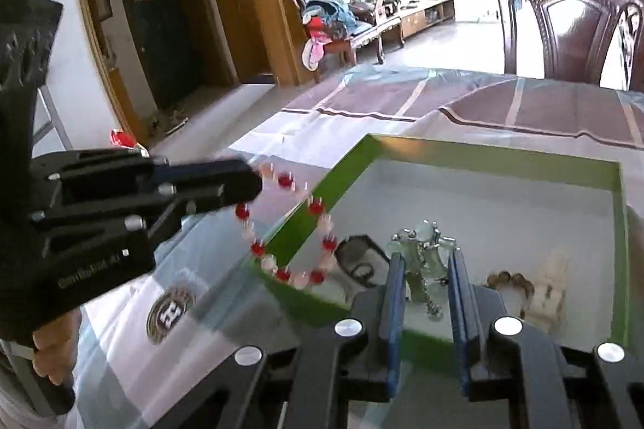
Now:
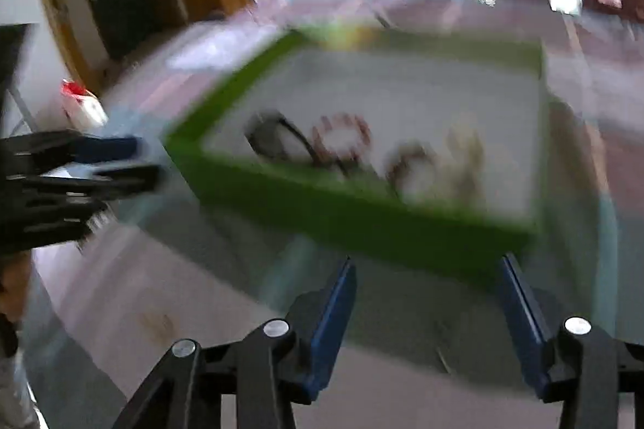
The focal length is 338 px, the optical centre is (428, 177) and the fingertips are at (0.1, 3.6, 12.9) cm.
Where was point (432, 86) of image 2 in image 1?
[511, 199]
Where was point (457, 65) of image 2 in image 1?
[535, 180]
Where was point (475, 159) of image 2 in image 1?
[565, 292]
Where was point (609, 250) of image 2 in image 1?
out of view
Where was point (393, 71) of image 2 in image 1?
[473, 184]
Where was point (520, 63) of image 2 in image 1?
[597, 178]
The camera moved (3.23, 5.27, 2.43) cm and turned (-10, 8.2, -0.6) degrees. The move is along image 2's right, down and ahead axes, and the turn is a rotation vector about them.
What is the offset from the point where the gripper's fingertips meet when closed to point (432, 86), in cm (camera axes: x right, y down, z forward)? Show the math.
Same point in image 1: (511, 199)
Lens distortion: small
Corrected for the turn = (511, 199) rotated by (10, -8.2, 0.6) degrees = (461, 141)
Shift in y = 141 - 86 = 55 px
Pixels from centre = 141 - 177 = -36 px
Depth = (focal length × move down - pixels from centre × move ahead) / shift = (338 × 5.27 - (-36) × 2.43) / 55 = (1781.26 - (-87.48)) / 55 = 1868.74 / 55 = 34.0 cm
Right of the camera ≈ 0.3 cm
Down from the camera ≈ -9.4 cm
Offset = (right, down, depth) - fingertips = (0.3, -9.4, 34.0) - (0.1, 3.6, 12.9) = (0.2, -13.0, 21.1) cm
Between the fingers? no
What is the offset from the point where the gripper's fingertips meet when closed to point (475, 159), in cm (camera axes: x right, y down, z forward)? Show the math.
Same point in image 1: (565, 292)
Lens distortion: too large to triangulate
Depth by eye ≈ 21.9 cm
Right of the camera = (x - centre x) × depth / focal length = (475 - 428) × 21.9 / 338 = 3.0 cm
Down from the camera = (y - centre y) × depth / focal length = (159 - 177) × 21.9 / 338 = -1.2 cm
Offset = (right, down, depth) - fingertips = (3.0, -1.2, 21.9) - (0.1, 3.6, 12.9) = (2.9, -4.8, 9.0) cm
Between the fingers? no
